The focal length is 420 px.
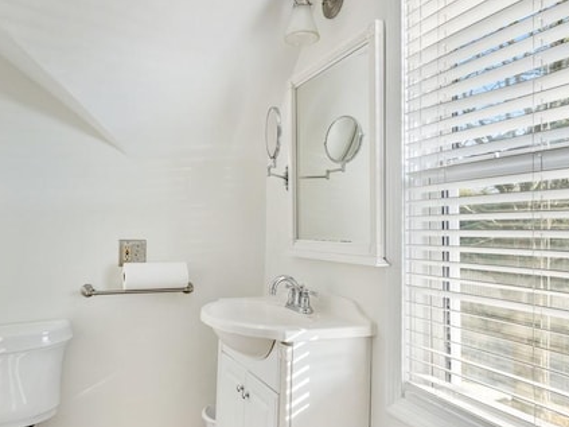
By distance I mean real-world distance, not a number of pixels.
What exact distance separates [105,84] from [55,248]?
28.6 inches

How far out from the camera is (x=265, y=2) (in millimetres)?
1731

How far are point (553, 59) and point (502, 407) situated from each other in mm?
828

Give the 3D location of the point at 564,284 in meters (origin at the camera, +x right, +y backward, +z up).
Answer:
(0.63, -1.00, -0.16)

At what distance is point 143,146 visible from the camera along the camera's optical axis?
1895 mm

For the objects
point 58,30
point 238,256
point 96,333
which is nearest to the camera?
point 58,30

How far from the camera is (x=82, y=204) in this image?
5.83ft

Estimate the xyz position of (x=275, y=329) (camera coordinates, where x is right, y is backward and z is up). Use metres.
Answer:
(-0.03, -1.28, -0.36)

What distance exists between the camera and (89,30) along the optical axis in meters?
1.52

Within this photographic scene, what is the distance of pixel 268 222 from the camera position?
220cm

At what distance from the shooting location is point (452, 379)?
4.09 feet

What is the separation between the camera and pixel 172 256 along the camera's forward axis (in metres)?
1.96

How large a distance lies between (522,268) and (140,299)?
152 cm

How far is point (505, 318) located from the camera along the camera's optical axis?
110 cm

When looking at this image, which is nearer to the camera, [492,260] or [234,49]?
[492,260]

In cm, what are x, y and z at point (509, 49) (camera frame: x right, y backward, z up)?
(54, -110, 40)

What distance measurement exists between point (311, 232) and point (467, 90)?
2.66ft

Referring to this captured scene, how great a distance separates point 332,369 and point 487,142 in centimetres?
82

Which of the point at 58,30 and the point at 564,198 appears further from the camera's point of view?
the point at 58,30

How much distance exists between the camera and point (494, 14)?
1.13m

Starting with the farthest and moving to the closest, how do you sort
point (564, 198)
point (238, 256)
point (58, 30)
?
point (238, 256)
point (58, 30)
point (564, 198)

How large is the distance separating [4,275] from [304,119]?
56.5 inches

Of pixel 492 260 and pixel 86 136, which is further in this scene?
pixel 86 136
